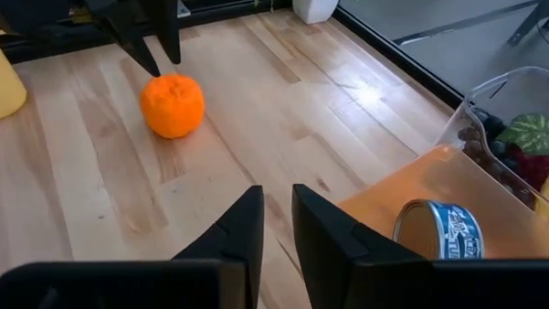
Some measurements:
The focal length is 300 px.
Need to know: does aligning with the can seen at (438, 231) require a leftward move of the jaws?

no

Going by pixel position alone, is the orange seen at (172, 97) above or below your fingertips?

In the picture, the orange seen at (172, 97) is above the fingertips.

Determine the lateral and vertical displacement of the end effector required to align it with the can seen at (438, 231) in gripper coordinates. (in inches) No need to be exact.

It's 5 in to the right and 3 in down.

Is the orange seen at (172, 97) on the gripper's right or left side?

The answer is left.

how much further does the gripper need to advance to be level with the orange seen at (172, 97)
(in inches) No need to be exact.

The orange seen at (172, 97): 9 in.

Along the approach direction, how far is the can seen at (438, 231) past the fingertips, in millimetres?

Still 98 mm.

